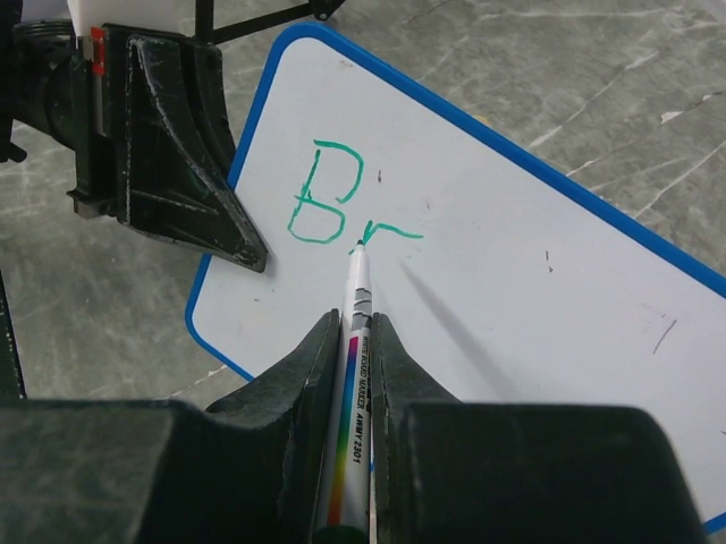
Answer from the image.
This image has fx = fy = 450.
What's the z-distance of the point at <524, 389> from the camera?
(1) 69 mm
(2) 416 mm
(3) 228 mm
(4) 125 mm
(3)

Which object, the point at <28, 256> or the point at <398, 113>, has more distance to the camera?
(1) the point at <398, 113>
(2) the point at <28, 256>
(2)

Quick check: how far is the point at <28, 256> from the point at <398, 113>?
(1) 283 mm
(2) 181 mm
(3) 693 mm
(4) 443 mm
(4)

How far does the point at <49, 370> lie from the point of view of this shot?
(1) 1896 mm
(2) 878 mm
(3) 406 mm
(3)

